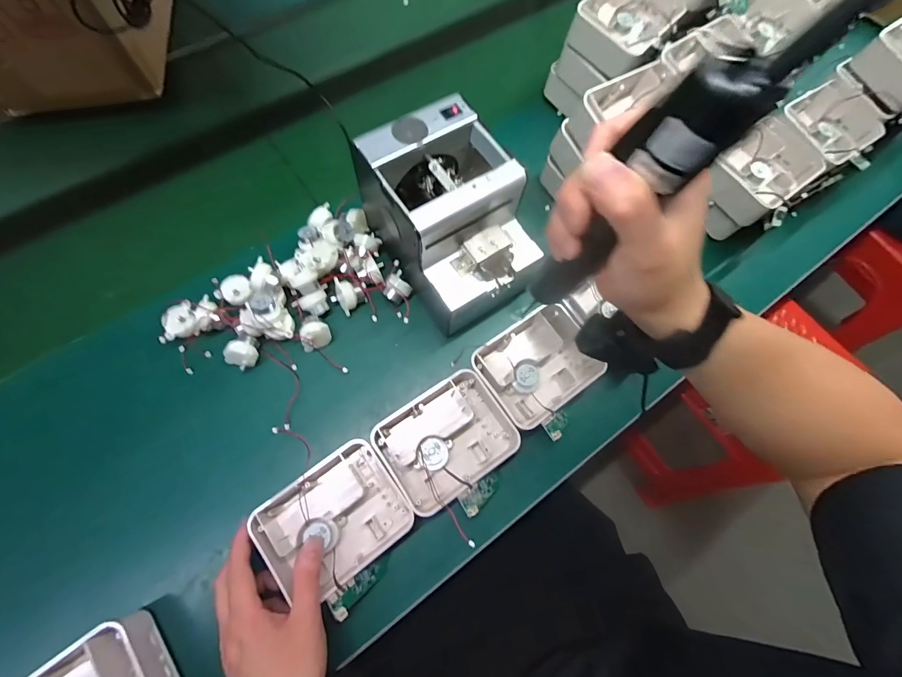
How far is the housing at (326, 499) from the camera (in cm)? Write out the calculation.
Edge pixels: (269, 571), (393, 479)
Physical size ≈ 14.8 cm
Size in pixels = √((393 - 269)² + (571 - 479)²) = 154 px
Focal length ≈ 390 px
Distance = focal length · physical size / size in pixels = 390 · 14.8 / 154 = 37.5 cm
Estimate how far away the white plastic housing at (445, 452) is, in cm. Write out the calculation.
Edge pixels: (394, 475), (499, 404)
Physical size ≈ 13.1 cm
Size in pixels = √((499 - 394)² + (475 - 404)²) = 127 px
Distance = focal length · physical size / size in pixels = 390 · 13.1 / 127 = 40.2 cm
